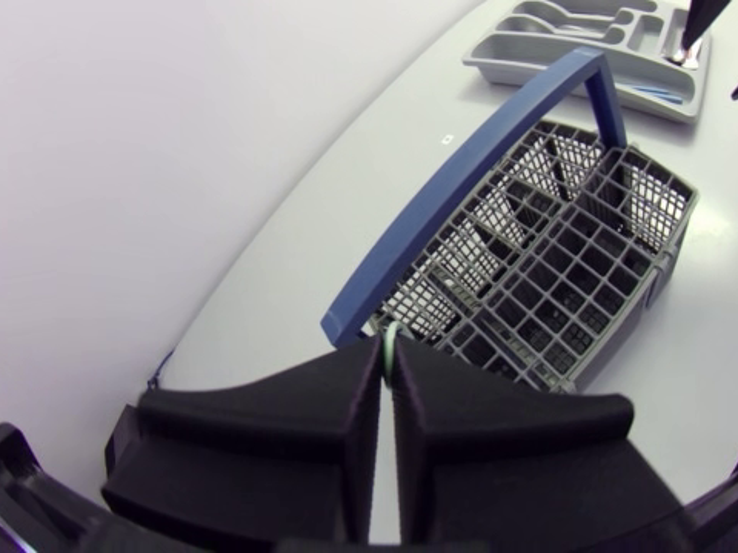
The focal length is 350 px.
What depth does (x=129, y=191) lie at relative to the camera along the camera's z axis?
1.672 ft

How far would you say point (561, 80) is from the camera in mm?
126

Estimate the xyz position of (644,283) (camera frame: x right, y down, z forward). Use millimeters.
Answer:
(154, 7, 151)

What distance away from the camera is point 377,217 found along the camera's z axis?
1.600 ft

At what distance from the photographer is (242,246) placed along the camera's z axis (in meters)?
0.70

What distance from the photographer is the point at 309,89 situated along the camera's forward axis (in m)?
0.59

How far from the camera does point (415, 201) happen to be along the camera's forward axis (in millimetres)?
142

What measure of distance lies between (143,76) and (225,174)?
250 millimetres

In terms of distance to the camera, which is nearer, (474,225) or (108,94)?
(474,225)

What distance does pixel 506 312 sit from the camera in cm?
20.7

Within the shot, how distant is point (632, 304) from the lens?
0.497 feet

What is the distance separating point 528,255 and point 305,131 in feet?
1.84

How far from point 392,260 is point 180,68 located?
0.56m

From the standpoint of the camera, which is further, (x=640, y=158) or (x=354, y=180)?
(x=354, y=180)

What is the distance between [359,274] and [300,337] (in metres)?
0.35

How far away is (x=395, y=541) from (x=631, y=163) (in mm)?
385

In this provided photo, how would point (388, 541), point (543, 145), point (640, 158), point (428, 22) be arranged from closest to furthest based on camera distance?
1. point (640, 158)
2. point (543, 145)
3. point (388, 541)
4. point (428, 22)

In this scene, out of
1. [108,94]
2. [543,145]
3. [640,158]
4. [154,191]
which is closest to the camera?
[640,158]

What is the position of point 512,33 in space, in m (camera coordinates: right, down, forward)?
(0.219, -0.374, 0.407)

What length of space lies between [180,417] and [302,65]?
67.1cm

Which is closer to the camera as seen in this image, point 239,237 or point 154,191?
point 154,191

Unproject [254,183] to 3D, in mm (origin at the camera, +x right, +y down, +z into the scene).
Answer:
(-226, -179, 640)

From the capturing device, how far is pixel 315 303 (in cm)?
48.5
